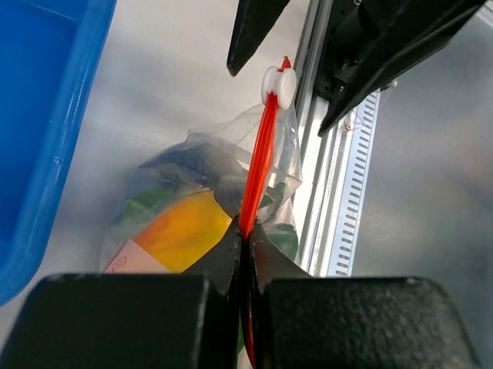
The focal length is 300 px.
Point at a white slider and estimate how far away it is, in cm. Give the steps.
Location: (277, 85)
Opposite edges: (262, 82), (294, 91)
Apparent size = sqrt((294 - 262)^2 + (91 - 82)^2) = 33 px
True size: about 1.4 cm
Distance from the camera = focal length * true size / apparent size = 300 * 1.4 / 33 = 12.7 cm
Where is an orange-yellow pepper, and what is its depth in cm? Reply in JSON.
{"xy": [181, 231], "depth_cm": 16.0}
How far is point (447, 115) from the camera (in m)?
0.537
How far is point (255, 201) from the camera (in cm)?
12.7
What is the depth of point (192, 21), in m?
0.372
